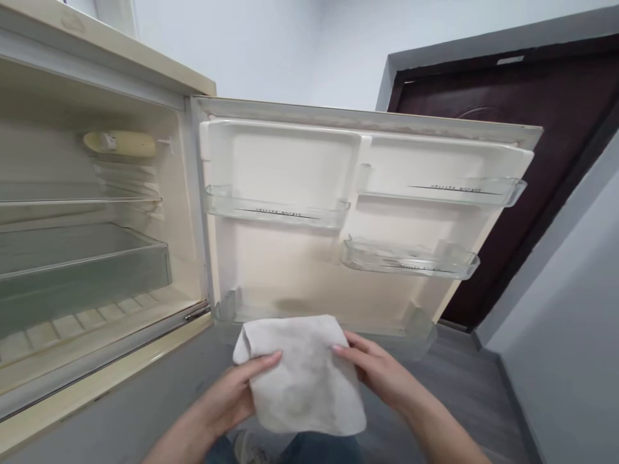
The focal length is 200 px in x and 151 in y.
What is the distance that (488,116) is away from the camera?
101.9 centimetres

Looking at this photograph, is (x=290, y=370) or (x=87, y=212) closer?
(x=290, y=370)

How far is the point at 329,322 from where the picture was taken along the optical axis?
27.9cm

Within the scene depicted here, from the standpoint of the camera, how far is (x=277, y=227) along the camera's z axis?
375mm

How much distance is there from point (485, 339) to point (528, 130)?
1.743m

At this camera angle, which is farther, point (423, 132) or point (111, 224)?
point (111, 224)

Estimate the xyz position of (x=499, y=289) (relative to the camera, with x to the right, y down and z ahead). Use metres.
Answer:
(1.257, 0.501, 1.304)

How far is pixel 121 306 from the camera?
0.471 metres

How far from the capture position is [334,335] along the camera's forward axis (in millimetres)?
268

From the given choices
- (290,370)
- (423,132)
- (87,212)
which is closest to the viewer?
(290,370)

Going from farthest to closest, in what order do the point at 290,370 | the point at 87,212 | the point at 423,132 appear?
the point at 87,212
the point at 423,132
the point at 290,370

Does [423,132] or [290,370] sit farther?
[423,132]

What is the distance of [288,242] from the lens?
391mm

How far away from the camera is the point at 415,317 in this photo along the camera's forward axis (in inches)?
16.35

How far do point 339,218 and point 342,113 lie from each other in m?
0.192

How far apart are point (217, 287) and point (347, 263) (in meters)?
0.245

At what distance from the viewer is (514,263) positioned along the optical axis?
1.205 meters

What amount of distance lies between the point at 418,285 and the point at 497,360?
155.2 centimetres

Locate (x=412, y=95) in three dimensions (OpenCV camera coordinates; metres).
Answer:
(0.587, -1.026, 1.132)

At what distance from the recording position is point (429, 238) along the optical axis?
370mm

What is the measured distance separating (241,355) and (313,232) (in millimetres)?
258

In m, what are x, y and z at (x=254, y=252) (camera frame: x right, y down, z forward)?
(-0.111, 0.056, 0.405)

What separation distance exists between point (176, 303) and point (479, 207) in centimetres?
67.3
